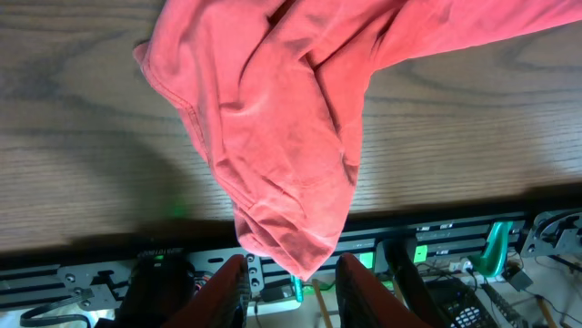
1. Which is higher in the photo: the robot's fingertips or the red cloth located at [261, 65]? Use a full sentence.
In the photo, the red cloth located at [261, 65] appears higher than the robot's fingertips.
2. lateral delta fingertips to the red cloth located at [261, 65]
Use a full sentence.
With respect to the gripper tips, the lateral displacement of the red cloth is 2.4 centimeters left.
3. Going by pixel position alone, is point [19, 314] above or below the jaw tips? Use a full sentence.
In the picture, point [19, 314] is below the jaw tips.
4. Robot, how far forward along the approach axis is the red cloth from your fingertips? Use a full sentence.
The red cloth lies ahead of the gripper tips, along the gripper axis, by 16.7 centimeters.
